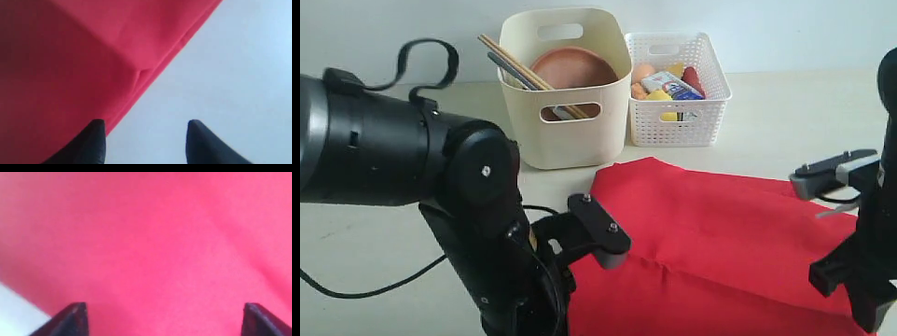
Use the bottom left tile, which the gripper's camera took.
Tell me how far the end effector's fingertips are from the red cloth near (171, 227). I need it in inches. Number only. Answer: 2
